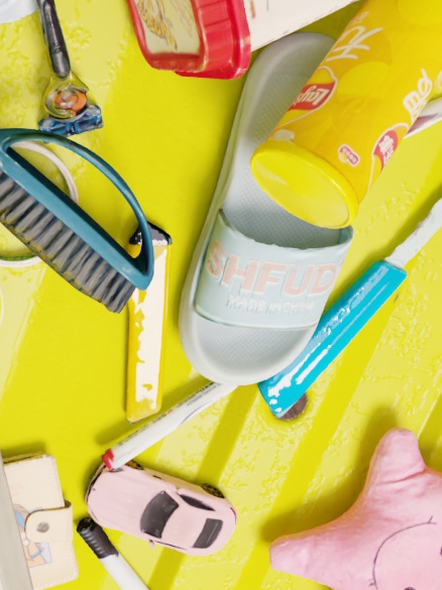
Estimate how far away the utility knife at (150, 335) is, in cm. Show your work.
Opposite edges: (152, 224), (139, 420)
Real size parallel to the image plane ≈ 14.1 cm
Size in the image = √((152 - 139)² + (420 - 224)²) = 196 px
Focal length ≈ 930 px
Distance = focal length × real size / size in the image = 930 × 14.1 / 196 = 66.9 cm
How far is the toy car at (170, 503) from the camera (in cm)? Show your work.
Opposite edges: (87, 488), (234, 531)
Real size parallel to the image plane ≈ 11.7 cm
Size in the image = √((234 - 87)² + (531 - 488)²) = 153 px
Distance = focal length × real size / size in the image = 930 × 11.7 / 153 = 71.1 cm
